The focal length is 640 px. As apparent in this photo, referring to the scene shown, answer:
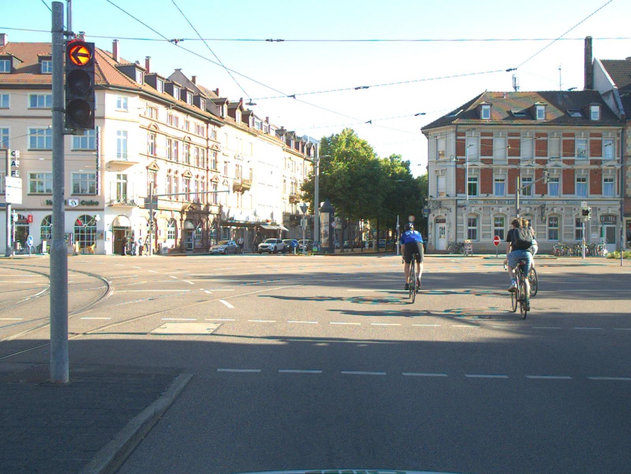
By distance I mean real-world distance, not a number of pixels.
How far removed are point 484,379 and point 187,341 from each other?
3895 millimetres

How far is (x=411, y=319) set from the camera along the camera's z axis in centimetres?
1140

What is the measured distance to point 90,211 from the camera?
188 feet

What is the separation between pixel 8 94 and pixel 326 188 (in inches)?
1241

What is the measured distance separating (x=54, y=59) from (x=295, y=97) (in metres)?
13.8

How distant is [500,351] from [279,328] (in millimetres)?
3418

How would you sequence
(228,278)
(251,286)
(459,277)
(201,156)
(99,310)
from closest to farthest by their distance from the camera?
(99,310) < (251,286) < (228,278) < (459,277) < (201,156)

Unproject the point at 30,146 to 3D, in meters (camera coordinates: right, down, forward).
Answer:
(-25.61, -7.73, 57.37)

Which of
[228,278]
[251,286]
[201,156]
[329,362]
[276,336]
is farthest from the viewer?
[201,156]

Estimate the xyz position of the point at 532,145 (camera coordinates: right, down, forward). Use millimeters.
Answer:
(19868, -7962, 57921)

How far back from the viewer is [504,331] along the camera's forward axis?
401 inches

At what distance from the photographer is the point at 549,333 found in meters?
10.1

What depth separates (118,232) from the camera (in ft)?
197

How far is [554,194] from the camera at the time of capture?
57995mm

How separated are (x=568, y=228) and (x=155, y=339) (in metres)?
55.4

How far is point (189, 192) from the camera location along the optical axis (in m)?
57.9

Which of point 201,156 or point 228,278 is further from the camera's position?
point 201,156

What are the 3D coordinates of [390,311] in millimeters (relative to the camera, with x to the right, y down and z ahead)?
(1474, 1380, 12494)

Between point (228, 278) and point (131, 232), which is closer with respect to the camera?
point (228, 278)

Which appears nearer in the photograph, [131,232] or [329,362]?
[329,362]

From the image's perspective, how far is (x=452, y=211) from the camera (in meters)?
57.7

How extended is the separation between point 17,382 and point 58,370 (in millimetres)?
419

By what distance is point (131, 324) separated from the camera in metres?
10.1
